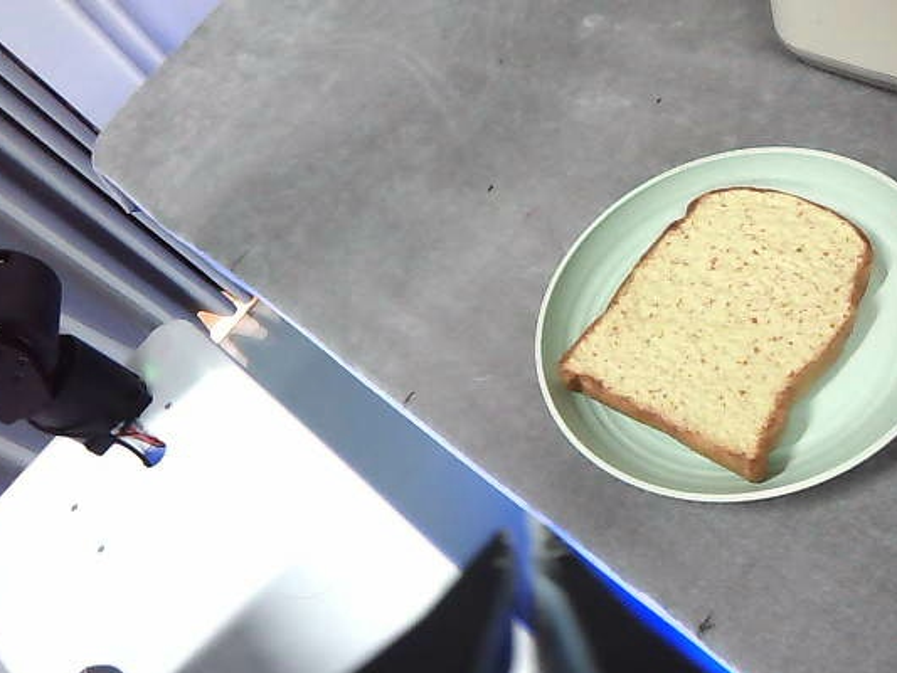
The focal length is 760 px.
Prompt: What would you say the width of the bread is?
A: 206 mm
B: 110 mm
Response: B

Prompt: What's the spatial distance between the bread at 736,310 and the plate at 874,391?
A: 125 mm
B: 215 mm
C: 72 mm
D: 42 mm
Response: C

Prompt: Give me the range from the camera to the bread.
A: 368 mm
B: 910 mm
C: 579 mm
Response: A

